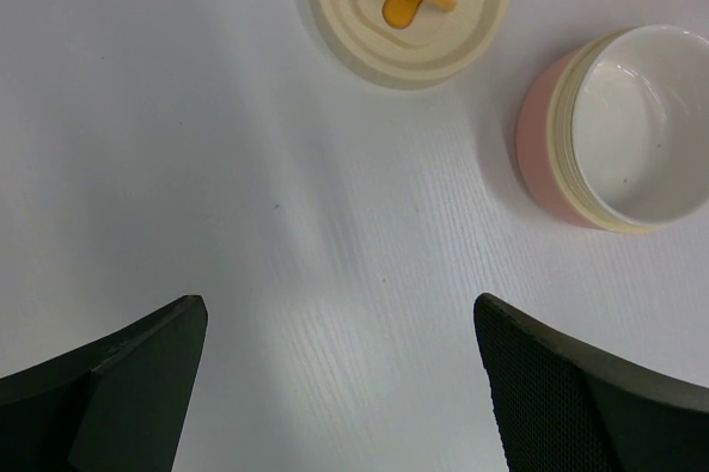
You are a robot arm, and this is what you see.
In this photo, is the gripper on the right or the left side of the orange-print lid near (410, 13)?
left
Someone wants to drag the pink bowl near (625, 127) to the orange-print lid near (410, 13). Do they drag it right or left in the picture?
left
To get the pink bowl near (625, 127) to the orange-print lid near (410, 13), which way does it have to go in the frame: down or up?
up
